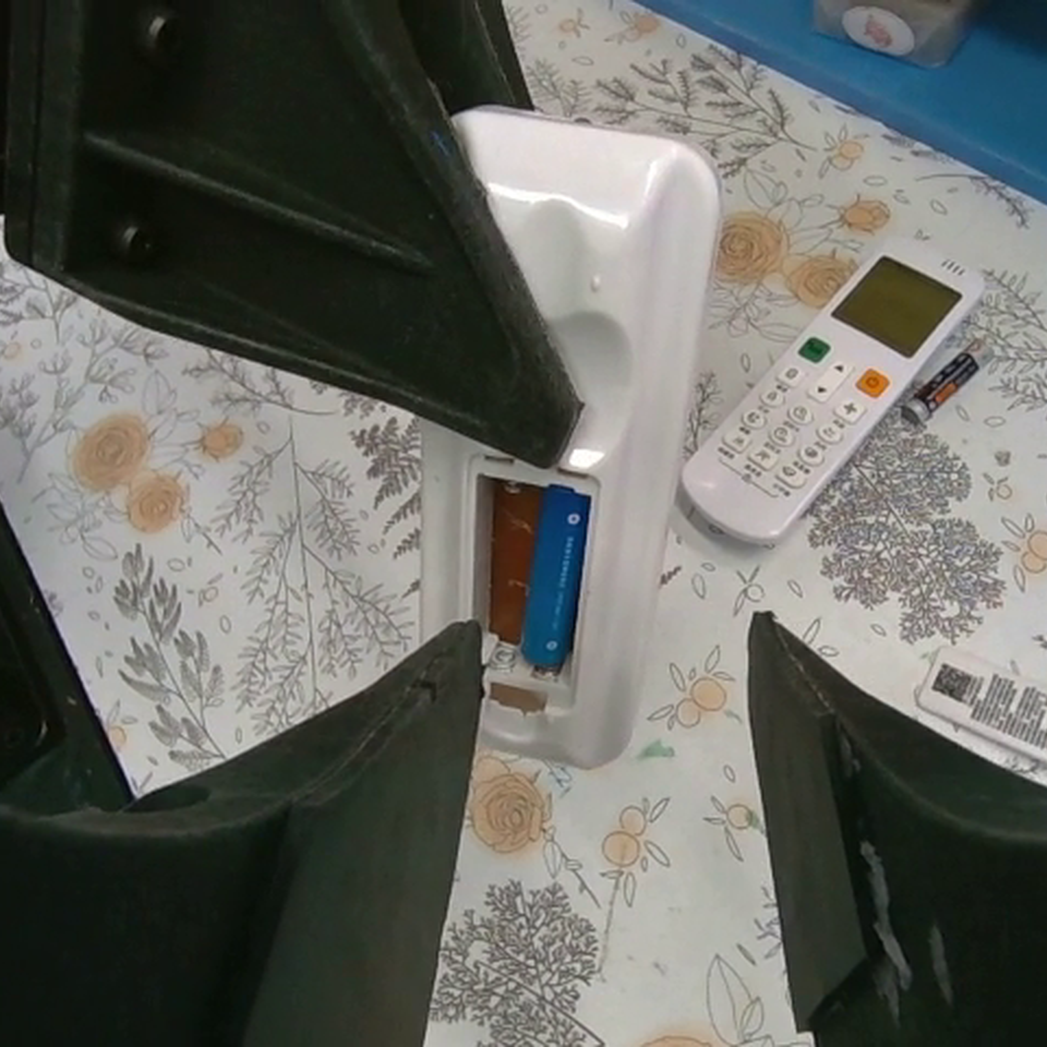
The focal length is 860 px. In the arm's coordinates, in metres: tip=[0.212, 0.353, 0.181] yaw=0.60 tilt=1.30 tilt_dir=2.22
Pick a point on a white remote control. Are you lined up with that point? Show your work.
White remote control: at (823, 398)
Spot straight below the gripper: (639, 682)
Error right in the picture ≈ 0.052 m
Error up in the picture ≈ 0.133 m
Picture right, in the arm's axes = (cos(yaw), sin(yaw)) = (cos(0.60), sin(0.60)) = (0.825, 0.565)
Picture up, in the arm's axes = (-sin(yaw), cos(yaw)) = (-0.565, 0.825)
Move = error right · picture right + error up · picture up = 0.052 · (0.825, 0.565) + 0.133 · (-0.565, 0.825) = (-0.032, 0.139) m
New position = tip + move = (0.212, 0.353) + (-0.032, 0.139) = (0.180, 0.492) m
Length of the move = √((-0.032)² + 0.139²) = 0.143 m
Lined up (within 0.02 m)? 0.143 ≥ 0.02, so no
